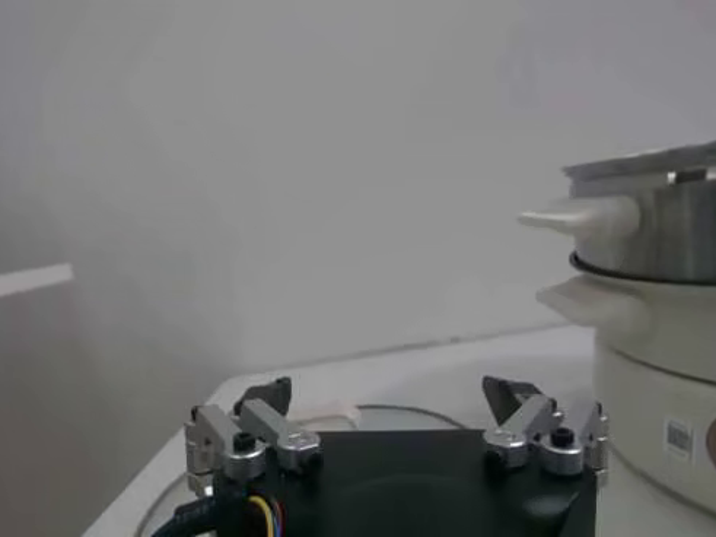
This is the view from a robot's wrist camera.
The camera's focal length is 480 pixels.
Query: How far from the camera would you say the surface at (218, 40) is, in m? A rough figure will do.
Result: 0.67 m or so.
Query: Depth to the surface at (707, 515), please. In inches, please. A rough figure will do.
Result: About 11 in from the camera.
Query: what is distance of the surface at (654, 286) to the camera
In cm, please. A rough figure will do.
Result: 27 cm or so.
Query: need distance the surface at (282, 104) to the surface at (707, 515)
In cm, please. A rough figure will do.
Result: ~63 cm
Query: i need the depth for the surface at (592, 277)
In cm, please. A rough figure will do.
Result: Its depth is about 33 cm.
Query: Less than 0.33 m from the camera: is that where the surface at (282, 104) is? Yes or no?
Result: no
